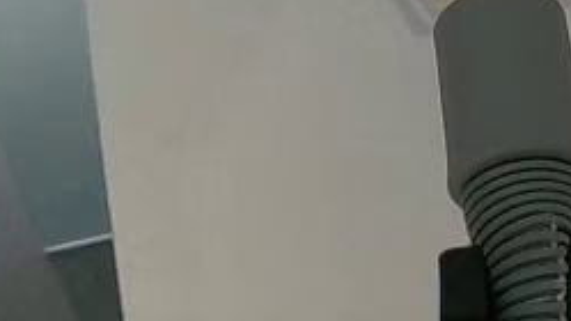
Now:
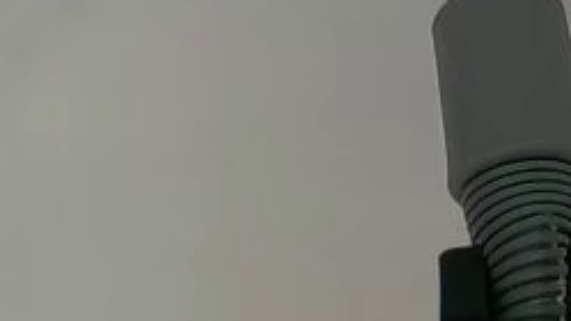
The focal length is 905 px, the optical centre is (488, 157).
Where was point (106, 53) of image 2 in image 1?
[243, 143]
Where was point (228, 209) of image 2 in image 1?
[358, 287]
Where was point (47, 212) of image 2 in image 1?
[192, 285]
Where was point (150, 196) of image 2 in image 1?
[286, 273]
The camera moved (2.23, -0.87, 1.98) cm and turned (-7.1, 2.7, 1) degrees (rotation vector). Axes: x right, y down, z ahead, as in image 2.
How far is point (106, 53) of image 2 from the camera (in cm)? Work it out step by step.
Match in image 1: (243, 143)
Lens distortion: small
Corrected for the turn = (243, 143) rotated by (7.1, -2.7, -1) degrees = (193, 34)
Parallax in x = 193 - 106 = 87 px
Pixels from centre = 193 - 488 = -295 px
Depth = (focal length * move right - pixels from centre * move ahead) / parallax = (905 * 2.23 - (-295) * 1.98) / 87 = (2018.15 - (-584.1)) / 87 = 2602.25 / 87 = 29.9 cm
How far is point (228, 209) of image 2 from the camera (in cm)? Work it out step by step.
Match in image 1: (358, 287)
Lens distortion: small
Corrected for the turn = (358, 287) rotated by (7.1, -2.7, -1) degrees = (317, 177)
Parallax in x = 317 - 228 = 89 px
Pixels from centre = 317 - 488 = -171 px
Depth = (focal length * move right - pixels from centre * move ahead) / parallax = (905 * 2.23 - (-171) * 1.98) / 89 = (2018.15 - (-338.58)) / 89 = 2356.73 / 89 = 26.5 cm
